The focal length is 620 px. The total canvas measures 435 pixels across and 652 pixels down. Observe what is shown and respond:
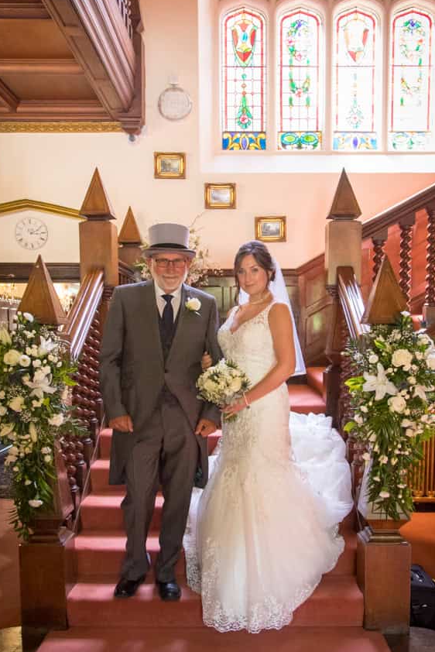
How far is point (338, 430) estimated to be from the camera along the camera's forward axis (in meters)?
4.23

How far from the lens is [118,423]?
311 centimetres

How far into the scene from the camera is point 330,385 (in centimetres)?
448

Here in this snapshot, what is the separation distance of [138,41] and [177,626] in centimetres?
632

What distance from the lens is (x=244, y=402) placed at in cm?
322

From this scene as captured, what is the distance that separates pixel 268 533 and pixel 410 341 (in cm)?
120

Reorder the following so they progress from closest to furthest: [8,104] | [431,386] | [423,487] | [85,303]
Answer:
[431,386]
[85,303]
[423,487]
[8,104]

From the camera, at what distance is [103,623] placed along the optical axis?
3.22 meters

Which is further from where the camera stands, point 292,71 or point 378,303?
point 292,71

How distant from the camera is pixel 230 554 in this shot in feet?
10.1

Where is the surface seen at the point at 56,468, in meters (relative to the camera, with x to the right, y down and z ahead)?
(-0.84, 0.74, 3.24)

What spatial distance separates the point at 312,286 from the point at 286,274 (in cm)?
35

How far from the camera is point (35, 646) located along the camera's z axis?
3117 millimetres

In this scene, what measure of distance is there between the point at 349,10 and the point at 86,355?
621cm

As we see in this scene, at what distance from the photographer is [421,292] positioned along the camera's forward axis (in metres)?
6.82

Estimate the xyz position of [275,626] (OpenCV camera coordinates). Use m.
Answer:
(0.28, 1.45, 3.03)

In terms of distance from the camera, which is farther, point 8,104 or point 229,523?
point 8,104

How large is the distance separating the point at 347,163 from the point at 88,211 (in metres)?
4.31

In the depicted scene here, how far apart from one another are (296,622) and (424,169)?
592cm

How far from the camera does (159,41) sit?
24.2ft

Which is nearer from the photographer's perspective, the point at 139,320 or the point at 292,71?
the point at 139,320

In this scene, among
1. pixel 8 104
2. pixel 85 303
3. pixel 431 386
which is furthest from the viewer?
pixel 8 104

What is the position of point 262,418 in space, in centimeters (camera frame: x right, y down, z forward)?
(24, 49, 332)
